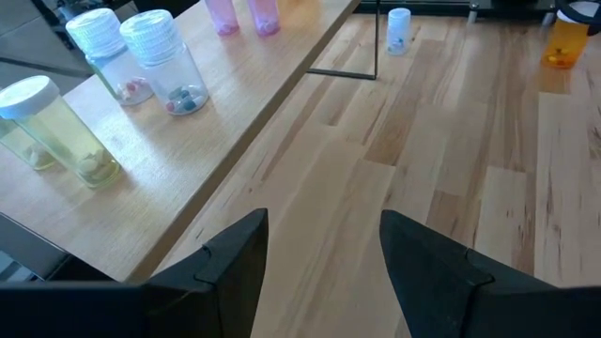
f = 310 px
what correction lines the end effector up with the white cap at [30, 94]? horizontal and vertical
Use a full sentence.
To line the gripper up with the white cap at [30, 94], it should move 13.7 cm to the left and 4.1 cm up.
How far forward along the gripper's axis does the pink bottle at [264, 23] sit relative to the gripper's fingertips? Use a full sentence.
The axial distance from the jaws to the pink bottle at [264, 23] is 20.3 cm.
Determine the lateral and vertical displacement of the end effector required to align it with the pink bottle at [264, 23] in the gripper's own frame. Use a full sentence.
You point straight at the pink bottle at [264, 23] after moving 4.5 cm to the left and 8.7 cm up.
Approach-axis distance from fingertips to the white cap at [30, 94], please. Use a full sentence.
Measured along the approach axis, the fingertips are short of the white cap at [30, 94] by 4.7 cm.
